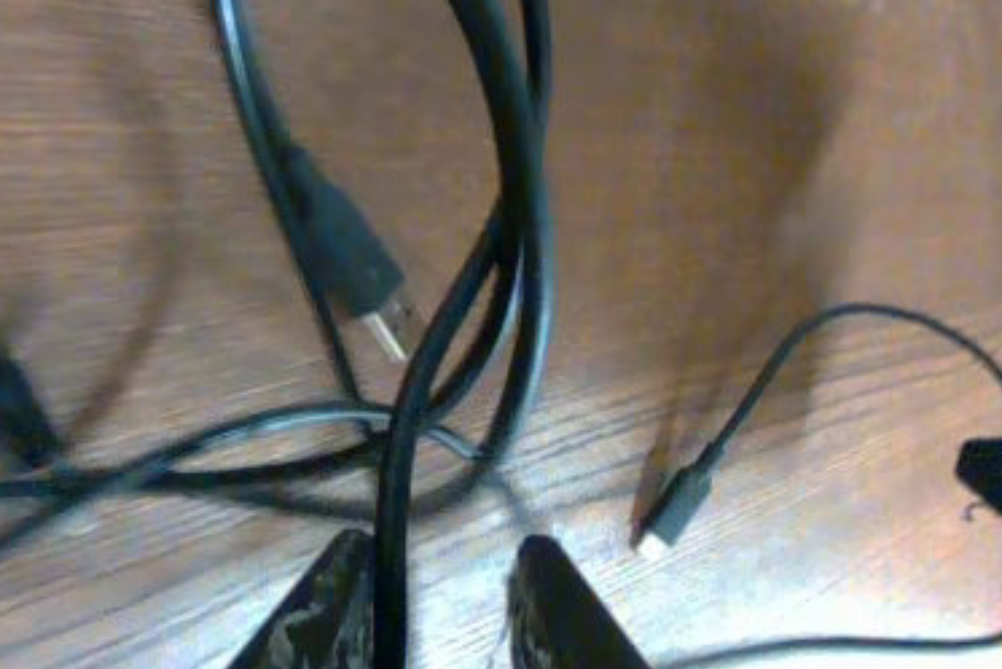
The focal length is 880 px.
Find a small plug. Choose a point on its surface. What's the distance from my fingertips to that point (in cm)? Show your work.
Where the fingertips would meet: pixel (455, 579), depth ≈ 9.5 cm
Small plug: pixel (686, 493), depth ≈ 27.7 cm
Forward = object depth − fingertip depth = 27.7 − 9.5 = 18.2 cm
Right of the fingertips ≈ 7.1 cm
Down from the fingertips ≈ 3.7 cm
Distance = √(forward² + right² + down²) = √(18.2² + 7.1² + 3.7²) = 19.9 cm
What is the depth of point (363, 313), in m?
0.191
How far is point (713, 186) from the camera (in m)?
0.286
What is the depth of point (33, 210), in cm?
15.0
